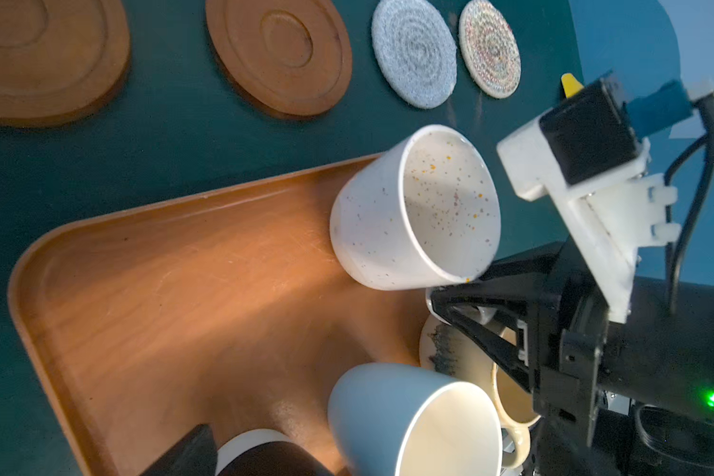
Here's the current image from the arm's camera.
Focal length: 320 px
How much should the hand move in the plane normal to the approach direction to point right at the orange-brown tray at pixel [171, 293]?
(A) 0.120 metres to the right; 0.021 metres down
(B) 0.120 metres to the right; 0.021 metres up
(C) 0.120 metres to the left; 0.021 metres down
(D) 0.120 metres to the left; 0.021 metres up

C

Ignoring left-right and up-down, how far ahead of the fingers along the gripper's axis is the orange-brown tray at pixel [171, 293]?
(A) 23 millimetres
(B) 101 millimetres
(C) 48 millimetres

B

